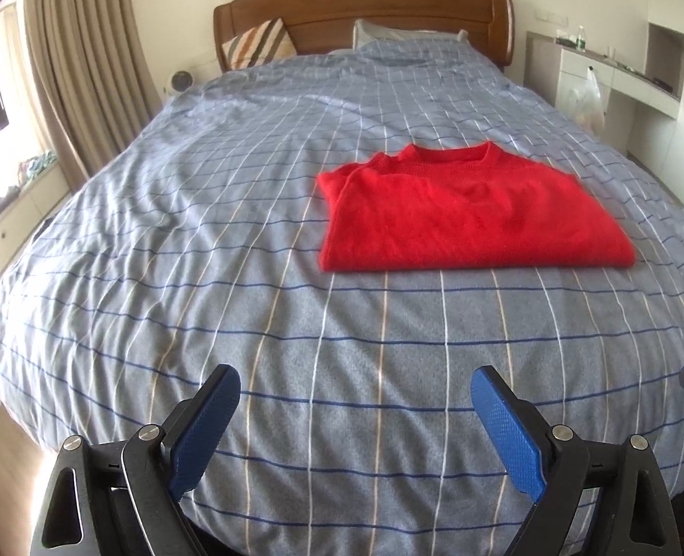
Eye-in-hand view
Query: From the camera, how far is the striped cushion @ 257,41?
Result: Around 134.6 cm.
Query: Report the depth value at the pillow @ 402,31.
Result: Around 124.5 cm.
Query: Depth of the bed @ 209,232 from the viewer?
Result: Around 35.7 cm.
